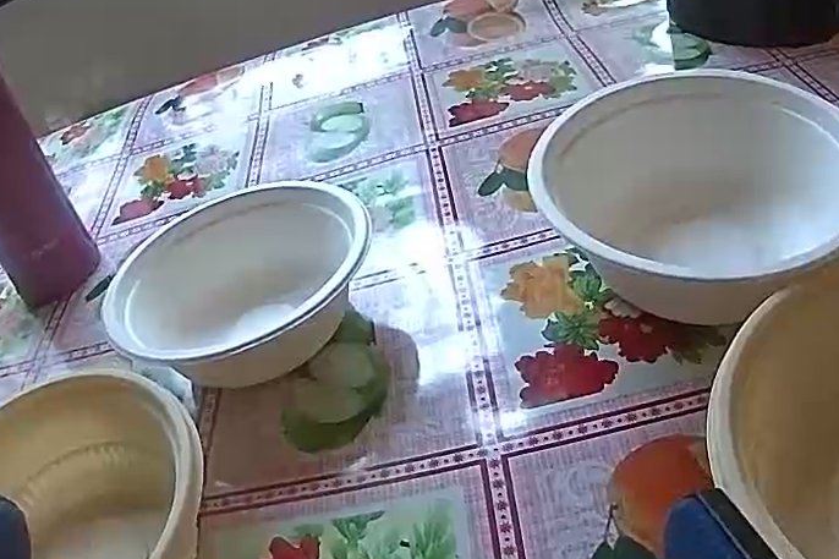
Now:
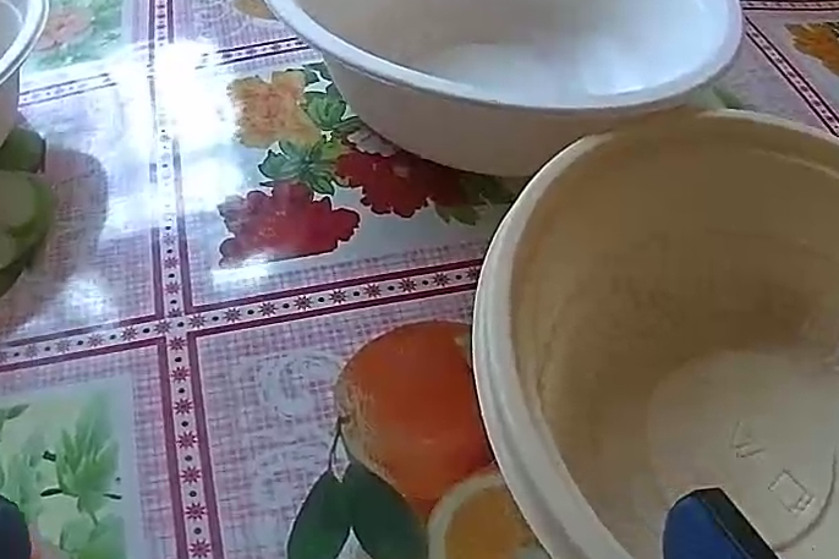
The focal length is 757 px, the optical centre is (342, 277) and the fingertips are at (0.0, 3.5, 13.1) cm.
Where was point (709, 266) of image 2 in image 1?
out of view
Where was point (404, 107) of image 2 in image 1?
[647, 286]
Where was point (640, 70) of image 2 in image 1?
[813, 230]
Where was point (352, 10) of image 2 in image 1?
[601, 208]
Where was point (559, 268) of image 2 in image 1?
[764, 389]
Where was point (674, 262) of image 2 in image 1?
out of view
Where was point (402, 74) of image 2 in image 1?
[645, 264]
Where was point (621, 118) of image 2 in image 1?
[801, 273]
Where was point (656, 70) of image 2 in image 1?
[824, 229]
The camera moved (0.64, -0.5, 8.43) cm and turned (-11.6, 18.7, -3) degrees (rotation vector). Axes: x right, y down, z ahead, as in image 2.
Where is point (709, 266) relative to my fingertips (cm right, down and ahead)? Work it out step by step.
Same point in image 1: out of view, so can't triangulate
Depth ~ 18.9 cm
Right of the camera ~ 10.0 cm
Down from the camera ~ -0.3 cm
From the fingertips = (right, down, depth) - fingertips = (10.0, -0.3, 18.9) - (0.0, 3.5, 13.1) = (10.0, -3.8, 5.8) cm
Between the fingers? no
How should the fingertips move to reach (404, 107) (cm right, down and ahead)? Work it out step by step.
Same point in image 1: (647, 286)
Lens distortion: too large to triangulate
Depth ~ 19.4 cm
Right of the camera = (x - centre x) * depth / focal length = (404 - 342) * 19.4 / 757 = 1.6 cm
Down from the camera = (y - centre y) * depth / focal length = (107 - 277) * 19.4 / 757 = -4.4 cm
From the fingertips = (right, down, depth) - fingertips = (1.6, -4.4, 19.4) - (0.0, 3.5, 13.1) = (1.6, -7.9, 6.3) cm
Between the fingers? no
